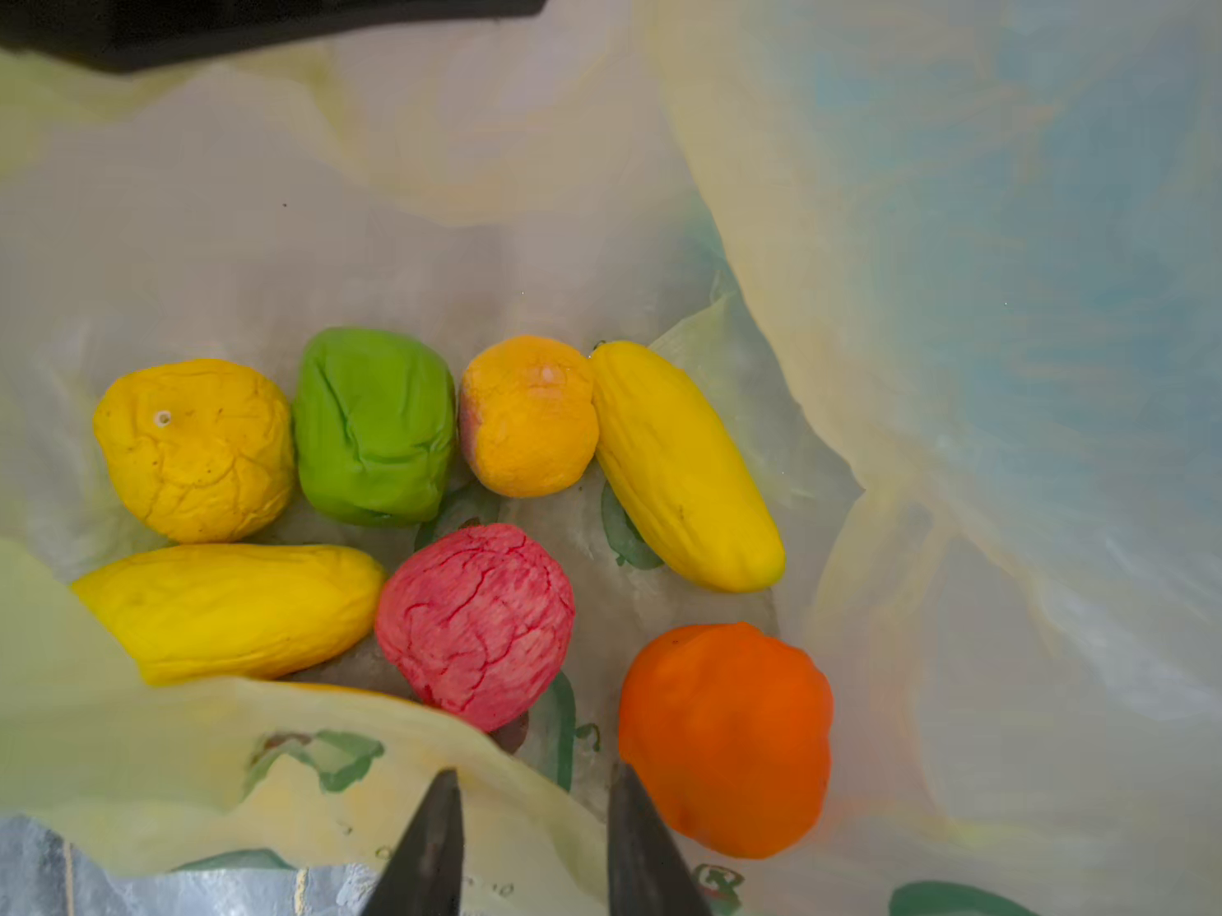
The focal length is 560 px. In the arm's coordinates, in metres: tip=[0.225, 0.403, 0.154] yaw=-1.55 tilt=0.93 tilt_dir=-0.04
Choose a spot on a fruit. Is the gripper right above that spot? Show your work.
Fruit: pixel (476, 624)
Going straight down, the gripper lands at: (495, 785)
Error right in the image ≈ -0.010 m
Error up in the image ≈ 0.044 m
Image right, in the arm's axes = (cos(yaw), sin(yaw)) = (cos(-1.55), sin(-1.55)) = (0.021, -1.000)
Image up, in the arm's axes = (-sin(yaw), cos(yaw)) = (1.000, 0.021)
Move = error right × image right + error up × image up = -0.010 × (0.021, -1.000) + 0.044 × (1.000, 0.021) = (0.044, 0.011) m
Target = tip + move = (0.225, 0.403) + (0.044, 0.011) = (0.269, 0.414) m
Distance to move = √(0.044² + 0.011²) = 0.045 m
Lined up (within 0.02 m)? 0.045 ≥ 0.02, so no
